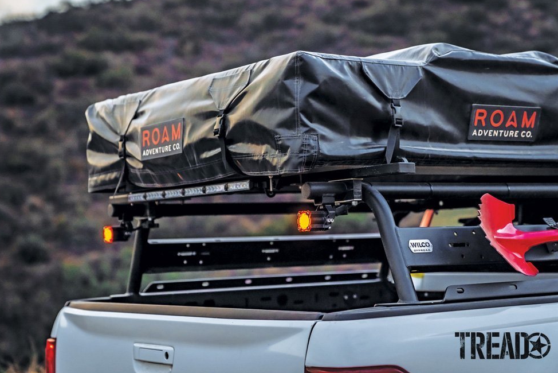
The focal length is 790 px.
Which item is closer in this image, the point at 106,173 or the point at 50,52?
the point at 106,173

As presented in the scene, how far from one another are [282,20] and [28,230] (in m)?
15.2

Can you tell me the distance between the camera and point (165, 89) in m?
3.86

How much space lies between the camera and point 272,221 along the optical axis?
2216cm

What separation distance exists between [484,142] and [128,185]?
1823 millimetres

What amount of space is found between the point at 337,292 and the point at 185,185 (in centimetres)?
153

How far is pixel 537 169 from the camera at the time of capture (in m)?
3.83

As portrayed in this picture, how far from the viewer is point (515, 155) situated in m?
3.61

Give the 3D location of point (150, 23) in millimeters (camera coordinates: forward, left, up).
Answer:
(33067, 5363, 6827)

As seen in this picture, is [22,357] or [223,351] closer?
[223,351]

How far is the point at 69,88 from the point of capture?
2800 centimetres

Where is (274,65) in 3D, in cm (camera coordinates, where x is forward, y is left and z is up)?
(315, 2, 48)

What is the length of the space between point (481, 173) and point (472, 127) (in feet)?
0.91

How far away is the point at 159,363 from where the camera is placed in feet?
10.6

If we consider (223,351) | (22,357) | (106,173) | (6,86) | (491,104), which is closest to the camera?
(223,351)

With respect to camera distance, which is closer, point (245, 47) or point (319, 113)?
point (319, 113)

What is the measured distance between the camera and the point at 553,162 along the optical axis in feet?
12.3

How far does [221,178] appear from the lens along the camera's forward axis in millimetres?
3495

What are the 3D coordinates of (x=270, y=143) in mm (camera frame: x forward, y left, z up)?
(3127, 33, 171)

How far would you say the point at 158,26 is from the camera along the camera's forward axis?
32.9 m

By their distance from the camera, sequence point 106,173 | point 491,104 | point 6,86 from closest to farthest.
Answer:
point 491,104 < point 106,173 < point 6,86

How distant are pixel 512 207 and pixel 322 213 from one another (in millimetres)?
808

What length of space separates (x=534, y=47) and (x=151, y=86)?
14137mm
